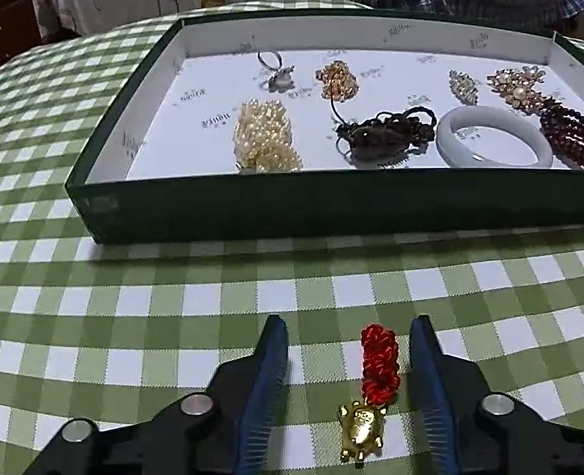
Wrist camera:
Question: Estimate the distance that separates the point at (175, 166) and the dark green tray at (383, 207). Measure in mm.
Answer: 113 millimetres.

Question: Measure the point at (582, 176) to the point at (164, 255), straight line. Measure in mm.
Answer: 185 millimetres.

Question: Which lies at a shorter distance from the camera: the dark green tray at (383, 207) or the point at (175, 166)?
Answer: The dark green tray at (383, 207).

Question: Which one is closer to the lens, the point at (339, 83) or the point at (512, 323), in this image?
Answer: The point at (512, 323).

